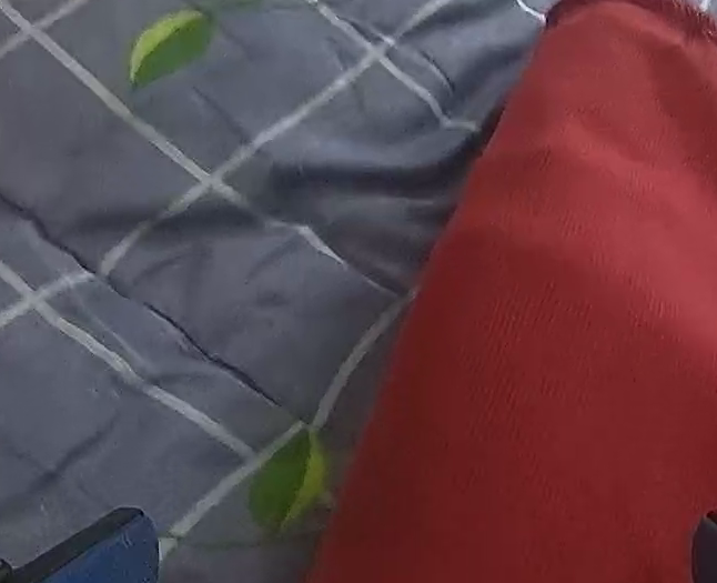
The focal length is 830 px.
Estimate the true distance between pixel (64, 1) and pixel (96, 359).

approx. 10.4cm

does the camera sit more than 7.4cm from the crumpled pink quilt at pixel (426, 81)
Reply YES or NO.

I can't tell, because I don't see any crumpled pink quilt.

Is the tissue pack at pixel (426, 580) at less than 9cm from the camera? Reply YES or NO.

There isn't a tissue pack in this view.

